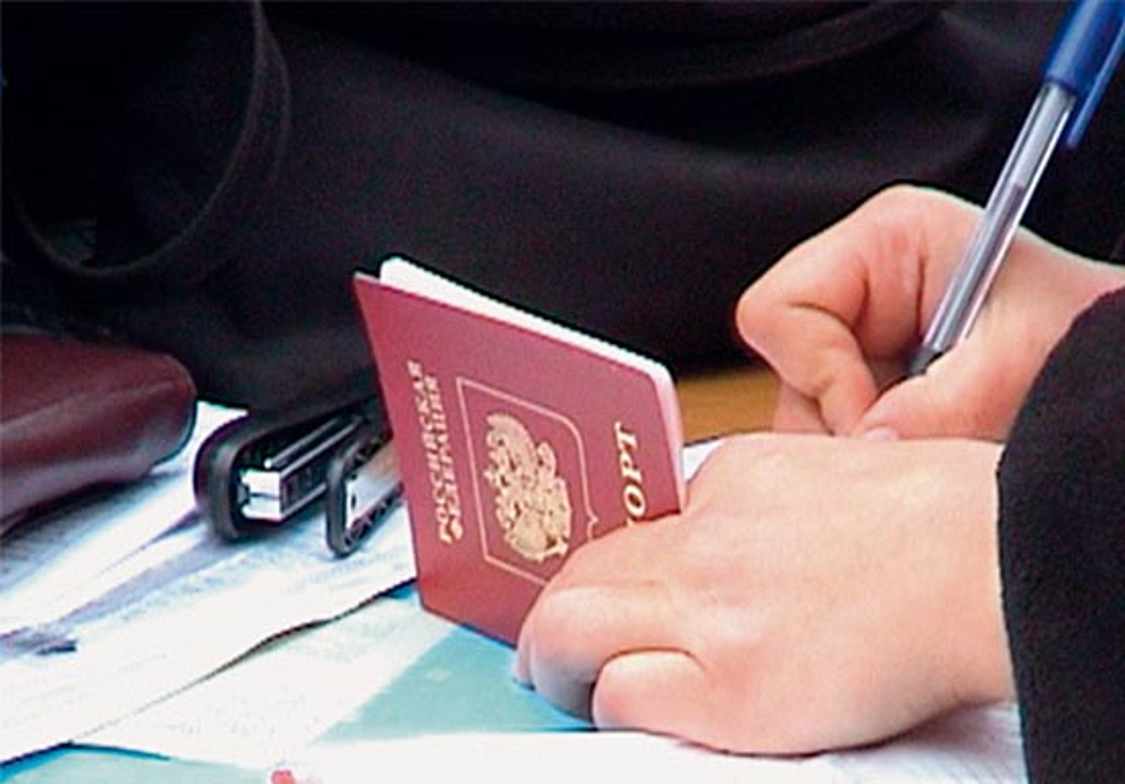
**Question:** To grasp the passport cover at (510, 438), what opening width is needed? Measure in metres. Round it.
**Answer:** Something like 0.08 metres.

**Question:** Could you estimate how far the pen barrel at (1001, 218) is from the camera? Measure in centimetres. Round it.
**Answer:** Close to 89 centimetres.

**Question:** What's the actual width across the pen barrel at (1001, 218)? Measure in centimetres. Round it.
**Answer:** About 1 centimetre across.

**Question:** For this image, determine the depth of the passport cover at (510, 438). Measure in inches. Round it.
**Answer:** Around 32 inches.

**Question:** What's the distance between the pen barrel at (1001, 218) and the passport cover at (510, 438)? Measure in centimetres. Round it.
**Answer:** That's roughly 16 centimetres.

